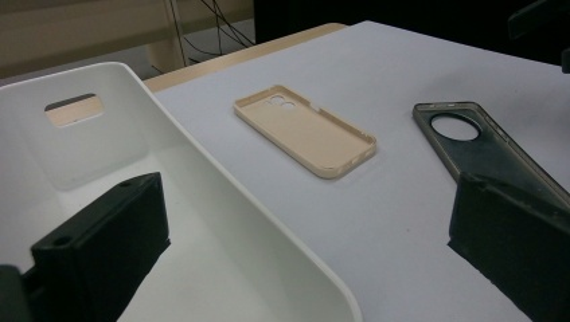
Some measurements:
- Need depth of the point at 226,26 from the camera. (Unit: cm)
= 181.2
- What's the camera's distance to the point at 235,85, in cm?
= 41.7
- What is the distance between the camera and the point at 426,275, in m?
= 0.199
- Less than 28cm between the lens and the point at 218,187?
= Yes
